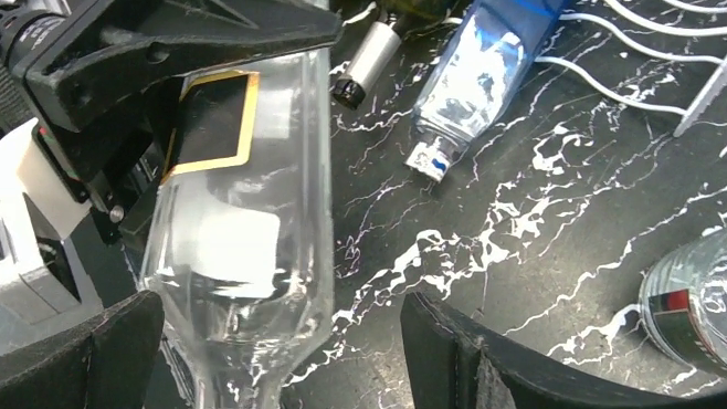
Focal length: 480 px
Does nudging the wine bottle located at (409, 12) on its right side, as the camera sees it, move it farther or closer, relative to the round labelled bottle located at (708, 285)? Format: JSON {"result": "farther"}
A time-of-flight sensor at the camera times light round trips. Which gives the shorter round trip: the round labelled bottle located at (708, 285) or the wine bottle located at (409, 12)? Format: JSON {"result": "the round labelled bottle"}
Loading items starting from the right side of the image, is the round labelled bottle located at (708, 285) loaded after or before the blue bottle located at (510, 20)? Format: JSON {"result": "before"}
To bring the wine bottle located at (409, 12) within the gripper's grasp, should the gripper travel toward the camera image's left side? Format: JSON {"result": "no"}
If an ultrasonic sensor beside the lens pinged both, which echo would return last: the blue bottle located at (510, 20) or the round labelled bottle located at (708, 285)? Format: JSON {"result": "the blue bottle"}
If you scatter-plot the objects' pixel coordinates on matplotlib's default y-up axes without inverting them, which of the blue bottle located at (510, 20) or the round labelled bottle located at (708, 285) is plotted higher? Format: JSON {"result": "the round labelled bottle"}
